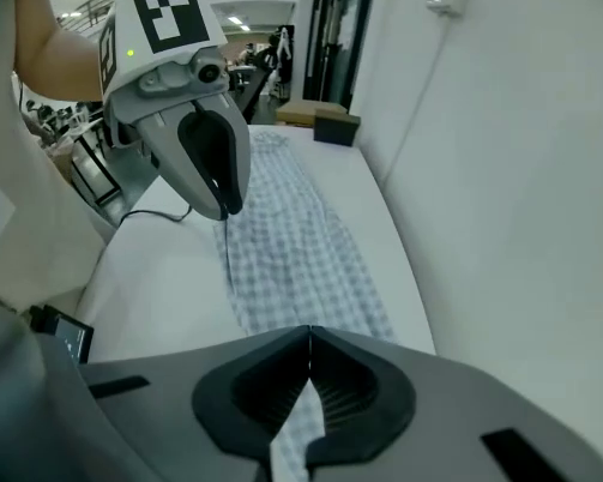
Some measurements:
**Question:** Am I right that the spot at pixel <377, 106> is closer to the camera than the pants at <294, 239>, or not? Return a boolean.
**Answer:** false

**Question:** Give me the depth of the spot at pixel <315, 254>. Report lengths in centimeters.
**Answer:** roughly 30.4cm

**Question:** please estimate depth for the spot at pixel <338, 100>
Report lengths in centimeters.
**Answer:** roughly 141.9cm

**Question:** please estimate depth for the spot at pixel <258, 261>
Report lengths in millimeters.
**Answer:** roughly 274mm

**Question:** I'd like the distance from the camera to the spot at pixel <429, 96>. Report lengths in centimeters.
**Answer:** roughly 28.8cm

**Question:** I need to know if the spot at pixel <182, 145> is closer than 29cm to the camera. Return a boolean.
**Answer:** true

